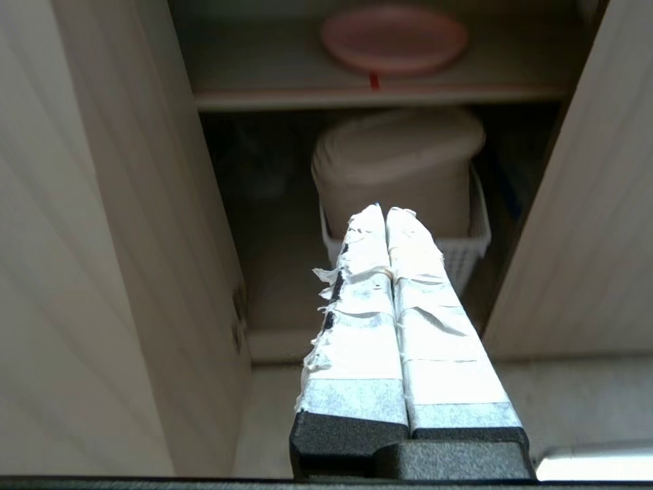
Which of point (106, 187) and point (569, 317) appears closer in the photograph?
point (106, 187)

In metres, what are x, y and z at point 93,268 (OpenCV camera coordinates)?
(-0.174, 0.018, 0.338)

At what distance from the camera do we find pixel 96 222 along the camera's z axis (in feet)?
1.107

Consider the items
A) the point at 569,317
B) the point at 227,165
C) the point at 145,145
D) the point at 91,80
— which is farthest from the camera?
the point at 227,165

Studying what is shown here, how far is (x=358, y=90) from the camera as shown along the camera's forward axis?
54.3cm

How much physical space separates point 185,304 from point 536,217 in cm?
42.8

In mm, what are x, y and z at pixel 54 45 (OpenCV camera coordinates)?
(-172, -127, 289)

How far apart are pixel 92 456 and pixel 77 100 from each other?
271 millimetres

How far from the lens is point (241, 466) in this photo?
709mm

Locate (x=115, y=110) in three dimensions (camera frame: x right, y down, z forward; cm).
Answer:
(-16.4, -10.5, 35.3)

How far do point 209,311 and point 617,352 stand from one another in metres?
0.703

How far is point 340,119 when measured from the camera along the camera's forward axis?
0.671 metres

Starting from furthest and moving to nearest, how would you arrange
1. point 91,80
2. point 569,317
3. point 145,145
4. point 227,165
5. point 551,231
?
point 227,165 > point 569,317 > point 551,231 > point 145,145 > point 91,80

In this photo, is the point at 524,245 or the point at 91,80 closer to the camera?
the point at 91,80

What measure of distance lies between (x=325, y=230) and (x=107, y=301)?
38.3 centimetres

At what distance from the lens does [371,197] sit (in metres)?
0.622

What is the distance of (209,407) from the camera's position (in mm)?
573

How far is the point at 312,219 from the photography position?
0.986 m

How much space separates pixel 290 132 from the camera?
1.088 m

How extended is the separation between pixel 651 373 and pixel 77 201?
935 mm

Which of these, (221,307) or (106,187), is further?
(221,307)

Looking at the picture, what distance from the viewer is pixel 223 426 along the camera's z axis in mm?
631

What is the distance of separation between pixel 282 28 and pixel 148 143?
379mm
